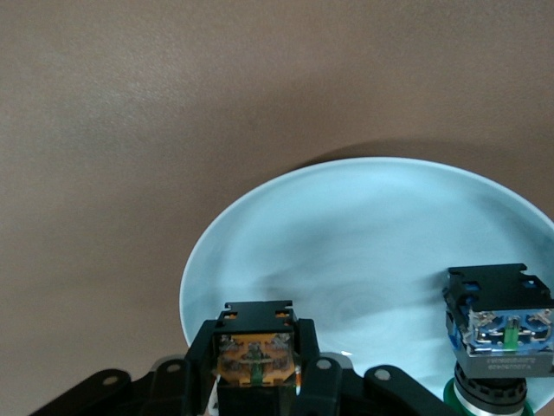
How far into the scene is the orange switch seen at (257, 355), counting from the camera?
(A) 5.3 inches
(B) 26.6 inches
(C) 9.1 inches
(D) 15.5 inches
Answer:
A
In terms of distance from the camera, does the spot at (57, 172) exceed the spot at (490, 241)?
(A) Yes
(B) No
Answer:
A
Which sits further from the lens, the pale blue plate seen at (363, 235) or the spot at (153, 264)?
(A) the spot at (153, 264)
(B) the pale blue plate seen at (363, 235)
Answer:
A
Which one is more distant from the lens: the spot at (344, 33) or the spot at (293, 294)?
(A) the spot at (293, 294)
(B) the spot at (344, 33)
Answer:
A
what is distance of the spot at (322, 238) to the camera
(A) 3.5 inches
(B) 6.2 inches
Answer:
B
distance from camera to the spot at (41, 45)?
(A) 1.5 inches
(B) 2.9 inches
(C) 5.5 inches
Answer:
C
